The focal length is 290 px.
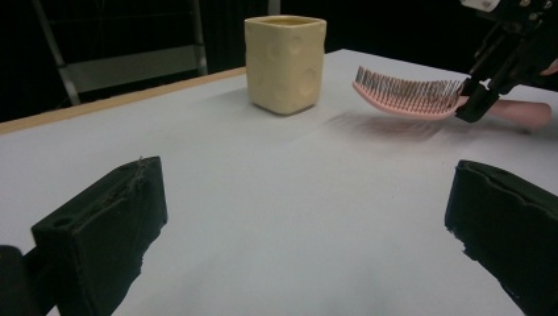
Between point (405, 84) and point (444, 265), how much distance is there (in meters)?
0.21

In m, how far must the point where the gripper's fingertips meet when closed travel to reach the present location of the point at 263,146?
0.20

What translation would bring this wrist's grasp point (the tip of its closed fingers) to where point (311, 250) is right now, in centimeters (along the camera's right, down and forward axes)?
(1.2, 5.5, 8.0)

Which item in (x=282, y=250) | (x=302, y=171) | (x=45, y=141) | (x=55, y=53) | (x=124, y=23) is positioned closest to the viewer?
(x=282, y=250)

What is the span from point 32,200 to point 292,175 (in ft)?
0.71

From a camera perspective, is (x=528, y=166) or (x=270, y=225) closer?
(x=270, y=225)

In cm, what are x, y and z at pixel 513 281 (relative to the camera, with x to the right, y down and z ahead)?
(5.7, 3.0, 6.9)

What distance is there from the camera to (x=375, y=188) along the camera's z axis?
252mm

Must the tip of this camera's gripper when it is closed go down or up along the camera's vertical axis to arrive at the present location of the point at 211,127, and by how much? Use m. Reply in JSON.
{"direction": "up", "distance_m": 0.045}

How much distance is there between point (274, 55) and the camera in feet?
1.09

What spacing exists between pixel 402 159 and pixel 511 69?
13.4cm

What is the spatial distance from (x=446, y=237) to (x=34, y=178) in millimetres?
346

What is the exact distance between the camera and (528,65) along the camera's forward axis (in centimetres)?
26.4

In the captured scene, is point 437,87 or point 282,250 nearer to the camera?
point 282,250

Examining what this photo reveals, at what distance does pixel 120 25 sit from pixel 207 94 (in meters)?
1.41

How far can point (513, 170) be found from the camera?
0.28m

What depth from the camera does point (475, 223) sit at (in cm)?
7.8

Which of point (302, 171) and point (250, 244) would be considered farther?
point (302, 171)

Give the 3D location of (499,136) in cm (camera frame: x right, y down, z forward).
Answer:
(26.4, -2.6, 34.0)

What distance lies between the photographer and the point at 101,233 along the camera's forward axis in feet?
0.20

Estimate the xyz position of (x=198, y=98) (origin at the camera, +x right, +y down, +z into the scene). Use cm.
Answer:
(-12.1, -9.0, 42.8)

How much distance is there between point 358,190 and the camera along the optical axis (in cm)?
25.0

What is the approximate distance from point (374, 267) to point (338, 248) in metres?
0.03

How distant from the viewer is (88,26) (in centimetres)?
140.3

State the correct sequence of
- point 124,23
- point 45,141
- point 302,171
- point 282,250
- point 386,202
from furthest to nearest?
1. point 124,23
2. point 45,141
3. point 302,171
4. point 386,202
5. point 282,250

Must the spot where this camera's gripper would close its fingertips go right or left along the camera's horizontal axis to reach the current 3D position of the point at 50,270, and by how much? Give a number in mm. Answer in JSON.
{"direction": "left", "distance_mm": 54}

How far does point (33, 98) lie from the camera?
4.619ft
